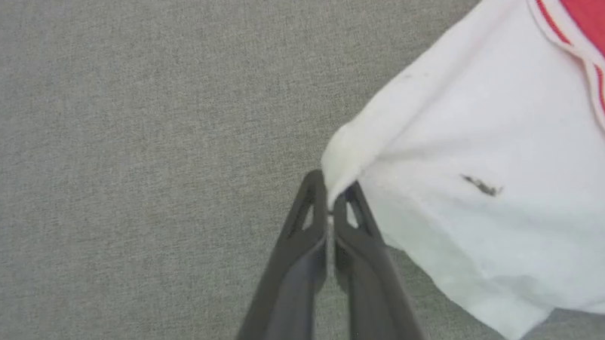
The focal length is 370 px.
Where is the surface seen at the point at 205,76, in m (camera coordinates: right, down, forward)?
(-0.053, -0.052, 0.203)

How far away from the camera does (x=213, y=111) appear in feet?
0.648

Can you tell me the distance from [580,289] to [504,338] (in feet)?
0.122

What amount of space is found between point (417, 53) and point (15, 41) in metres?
0.265

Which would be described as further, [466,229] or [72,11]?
[72,11]

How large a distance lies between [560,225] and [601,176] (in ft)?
0.089

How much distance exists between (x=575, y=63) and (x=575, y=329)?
11.1 centimetres

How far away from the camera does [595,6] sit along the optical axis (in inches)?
5.79

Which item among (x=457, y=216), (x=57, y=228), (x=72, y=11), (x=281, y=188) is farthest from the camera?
(x=72, y=11)

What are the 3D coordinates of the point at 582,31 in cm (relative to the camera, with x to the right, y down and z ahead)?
(11.9, -5.9, 14.6)

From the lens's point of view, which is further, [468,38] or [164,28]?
[164,28]

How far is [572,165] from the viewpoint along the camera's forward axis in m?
0.136

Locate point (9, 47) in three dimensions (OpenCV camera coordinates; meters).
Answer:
(-0.200, -0.084, 0.249)

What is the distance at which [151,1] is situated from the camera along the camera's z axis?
0.743 feet

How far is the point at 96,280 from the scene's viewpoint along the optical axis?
194 millimetres

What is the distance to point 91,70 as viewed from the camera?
8.82 inches

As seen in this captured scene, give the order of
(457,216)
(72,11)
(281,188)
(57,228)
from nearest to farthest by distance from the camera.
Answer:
(457,216) < (281,188) < (57,228) < (72,11)

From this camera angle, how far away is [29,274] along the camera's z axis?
20.5 centimetres

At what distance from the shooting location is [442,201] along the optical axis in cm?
13.2

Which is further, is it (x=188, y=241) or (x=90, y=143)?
(x=90, y=143)

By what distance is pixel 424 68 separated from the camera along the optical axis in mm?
131

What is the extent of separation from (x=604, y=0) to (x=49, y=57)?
306 millimetres

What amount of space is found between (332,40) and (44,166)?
181 millimetres
